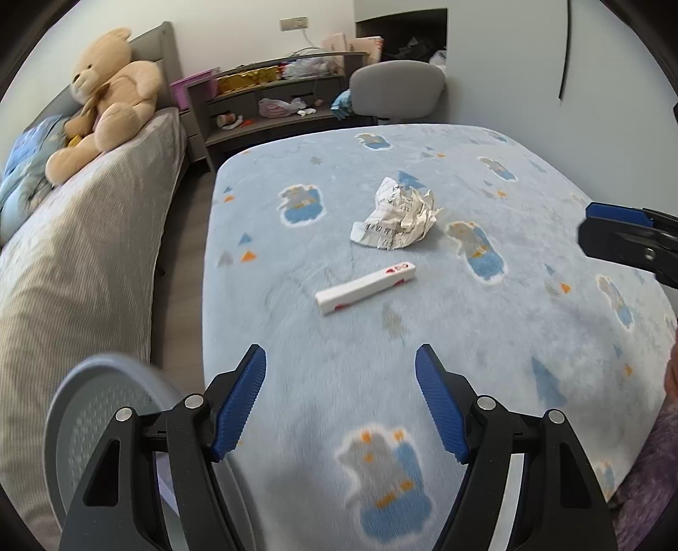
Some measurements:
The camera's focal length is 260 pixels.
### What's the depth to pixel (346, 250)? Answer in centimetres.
24.7 centimetres.

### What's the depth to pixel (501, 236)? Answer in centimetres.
25.4 centimetres.

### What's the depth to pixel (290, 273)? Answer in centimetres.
23.2 centimetres.

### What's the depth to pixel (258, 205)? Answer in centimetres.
30.3 centimetres.

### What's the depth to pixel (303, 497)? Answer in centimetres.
12.3 centimetres.

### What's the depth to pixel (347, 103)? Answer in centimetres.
75.1 centimetres.

